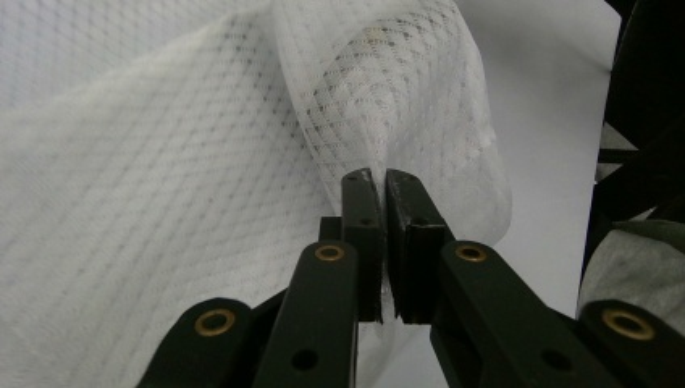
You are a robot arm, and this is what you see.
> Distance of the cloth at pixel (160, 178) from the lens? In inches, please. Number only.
5.5
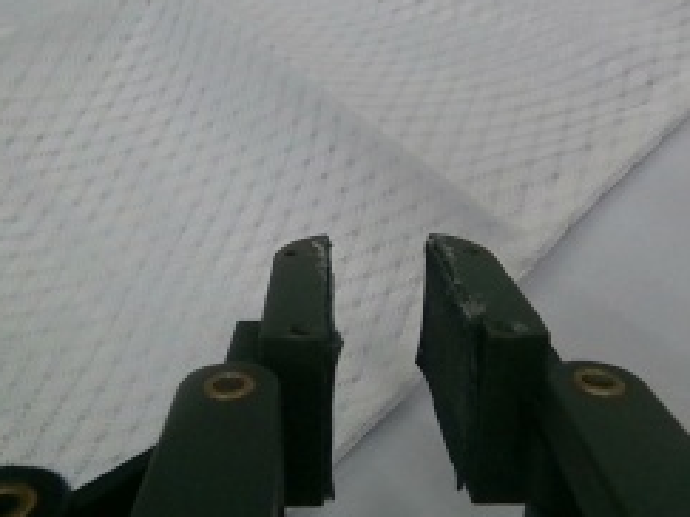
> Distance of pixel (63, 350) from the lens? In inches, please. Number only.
5.9
